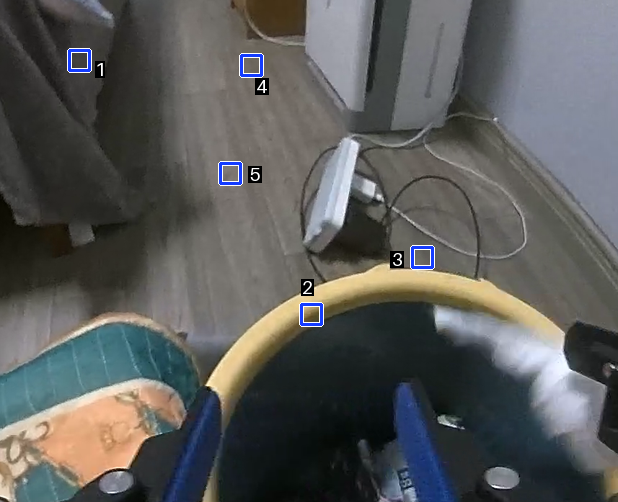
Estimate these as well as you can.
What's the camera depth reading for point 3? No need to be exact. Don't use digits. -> Twenty-six inches.
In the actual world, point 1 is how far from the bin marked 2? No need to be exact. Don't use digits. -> Twenty-seven inches.
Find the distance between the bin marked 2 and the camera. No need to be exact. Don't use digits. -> Ten inches.
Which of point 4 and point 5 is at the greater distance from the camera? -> Point 4.
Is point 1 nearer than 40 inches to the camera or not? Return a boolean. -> True
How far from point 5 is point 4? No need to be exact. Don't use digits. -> Twenty-one inches.
